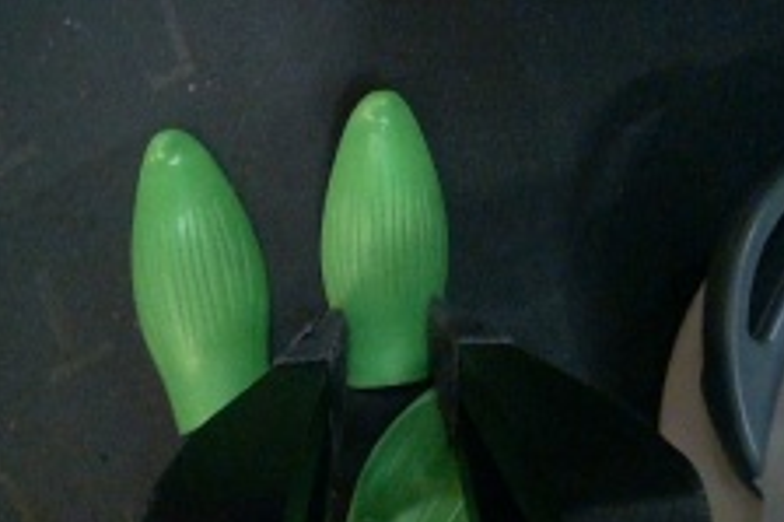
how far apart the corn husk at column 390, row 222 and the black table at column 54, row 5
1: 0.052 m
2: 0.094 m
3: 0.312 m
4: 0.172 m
2

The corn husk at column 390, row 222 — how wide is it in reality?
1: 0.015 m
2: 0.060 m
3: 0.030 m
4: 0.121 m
3

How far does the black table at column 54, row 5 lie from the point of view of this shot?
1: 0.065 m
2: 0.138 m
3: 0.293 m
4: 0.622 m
2

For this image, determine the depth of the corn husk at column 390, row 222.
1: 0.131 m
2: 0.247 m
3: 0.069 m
1

